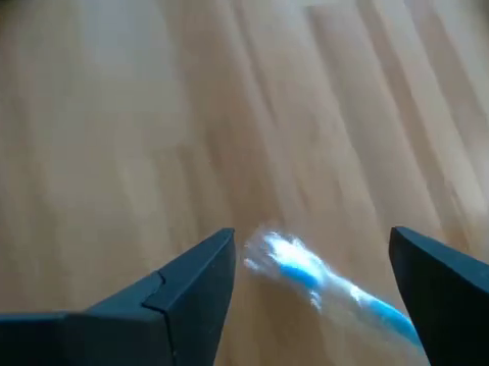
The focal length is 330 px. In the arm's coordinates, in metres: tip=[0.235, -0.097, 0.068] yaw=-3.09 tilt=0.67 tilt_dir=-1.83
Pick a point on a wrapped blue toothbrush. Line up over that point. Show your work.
Wrapped blue toothbrush: pixel (305, 273)
Where the gripper would land: (273, 252)
Offset right in the picture: about 0.018 m
Offset up in the picture: about -0.011 m
Picture right, in the arm's axes = (cos(yaw), sin(yaw)) = (cos(-3.09), sin(-3.09)) = (-0.999, -0.052)
Picture up, in the arm's axes = (-sin(yaw), cos(yaw)) = (0.052, -0.999)
Move = offset right * picture right + offset up * picture up = 0.018 * (-0.999, -0.052) + (-0.011) * (0.052, -0.999) = (-0.019, 0.010) m
Target = tip + move = (0.235, -0.097) + (-0.019, 0.010) = (0.216, -0.087) m
Distance to move = sqrt((-0.019)^2 + 0.010^2) = 0.021 m
Lined up before moving (within 0.02 m)? 0.021 >= 0.02, so no
